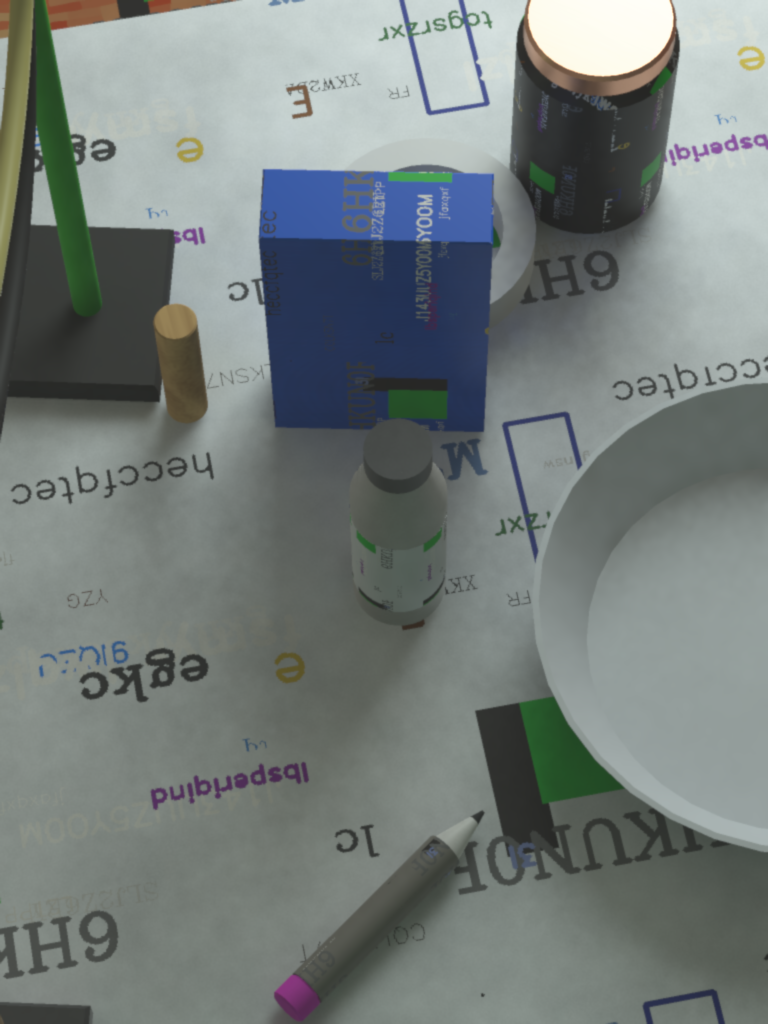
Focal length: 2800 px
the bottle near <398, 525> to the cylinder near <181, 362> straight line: 15 centimetres
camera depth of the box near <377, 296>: 125 centimetres
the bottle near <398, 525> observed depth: 122 centimetres
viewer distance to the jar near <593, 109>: 131 centimetres
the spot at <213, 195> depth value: 142 centimetres
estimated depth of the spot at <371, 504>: 122 centimetres
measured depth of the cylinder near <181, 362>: 131 centimetres
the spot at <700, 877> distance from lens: 125 centimetres
